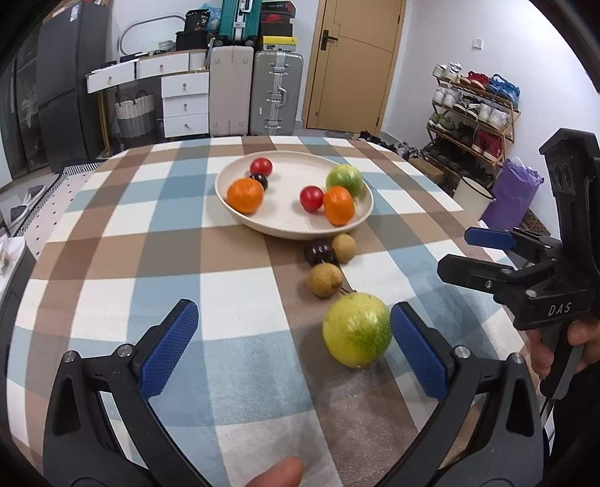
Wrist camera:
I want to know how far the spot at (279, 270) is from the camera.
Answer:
Somewhere near 0.249 meters.
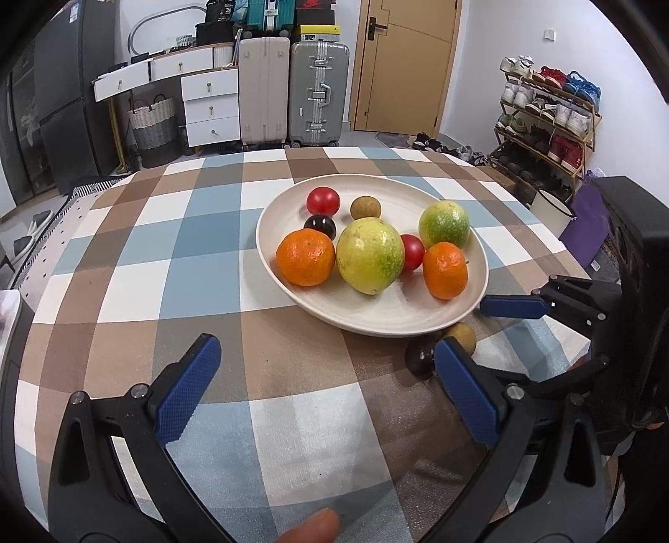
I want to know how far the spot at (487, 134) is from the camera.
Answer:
Somewhere near 1.787 meters.
